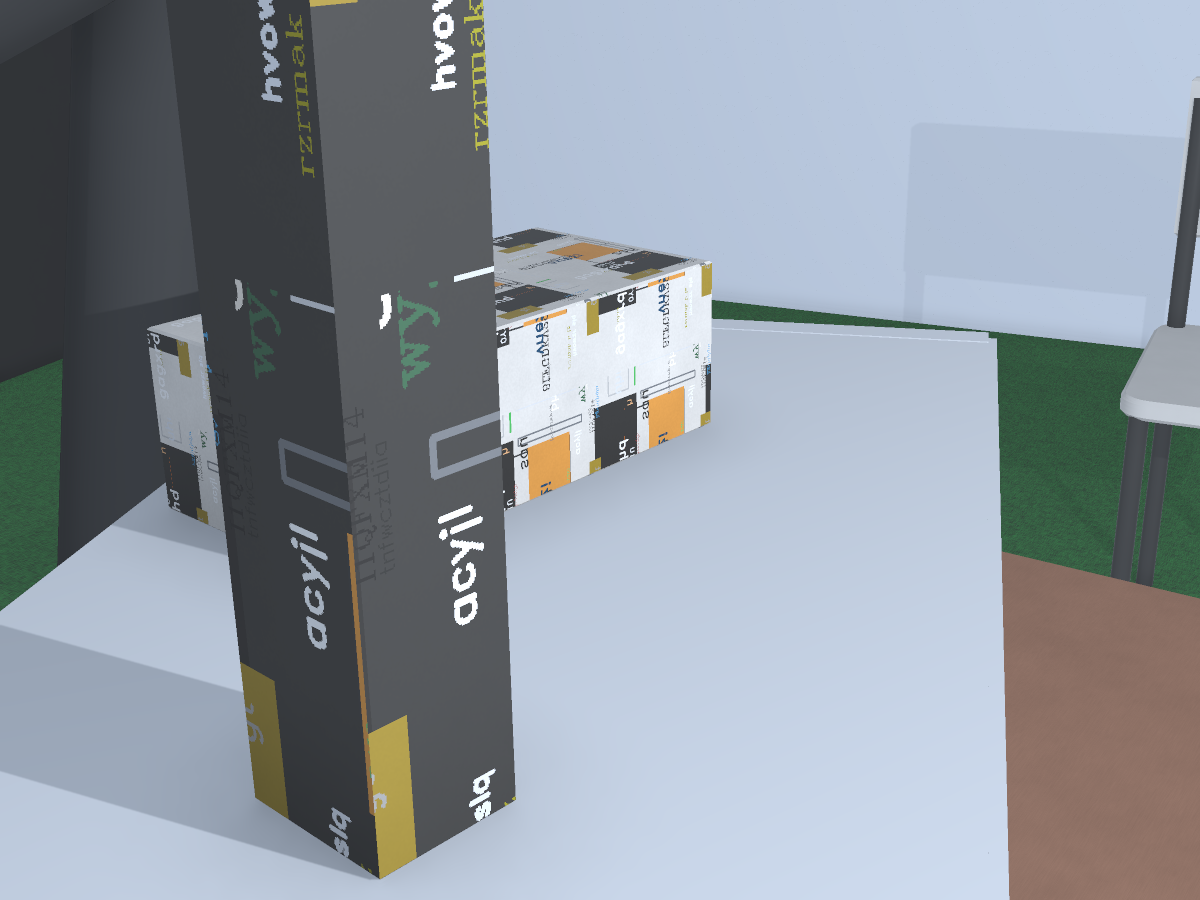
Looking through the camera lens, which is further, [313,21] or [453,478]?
[453,478]

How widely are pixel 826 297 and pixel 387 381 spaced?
400.3 cm

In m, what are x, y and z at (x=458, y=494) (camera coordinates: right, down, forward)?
(-0.028, 0.009, 0.310)

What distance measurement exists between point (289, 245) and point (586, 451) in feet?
0.820

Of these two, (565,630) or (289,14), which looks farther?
(565,630)

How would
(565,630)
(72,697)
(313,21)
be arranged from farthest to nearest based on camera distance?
(565,630) > (72,697) > (313,21)

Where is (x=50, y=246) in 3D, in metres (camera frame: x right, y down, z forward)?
(-1.366, -0.506, 3.858)

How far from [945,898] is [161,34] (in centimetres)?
46.8

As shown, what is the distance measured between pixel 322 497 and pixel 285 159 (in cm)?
6.4

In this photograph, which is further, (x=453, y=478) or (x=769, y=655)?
(x=769, y=655)

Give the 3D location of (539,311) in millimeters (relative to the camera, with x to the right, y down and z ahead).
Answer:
(-19, -44, 493)

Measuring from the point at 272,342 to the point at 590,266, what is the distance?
262 mm

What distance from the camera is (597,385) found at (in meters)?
0.518

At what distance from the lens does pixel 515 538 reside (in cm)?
48.0

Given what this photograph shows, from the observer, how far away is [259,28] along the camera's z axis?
26.9 cm

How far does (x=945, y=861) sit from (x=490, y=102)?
4.307 meters

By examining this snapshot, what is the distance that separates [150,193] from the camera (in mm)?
627

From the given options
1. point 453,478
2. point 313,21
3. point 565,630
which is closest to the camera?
point 313,21

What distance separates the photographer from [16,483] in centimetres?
316.5

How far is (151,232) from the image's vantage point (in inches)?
24.79

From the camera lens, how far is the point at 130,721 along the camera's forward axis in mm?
382

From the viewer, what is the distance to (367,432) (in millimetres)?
289

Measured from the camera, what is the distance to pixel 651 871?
1.058 ft
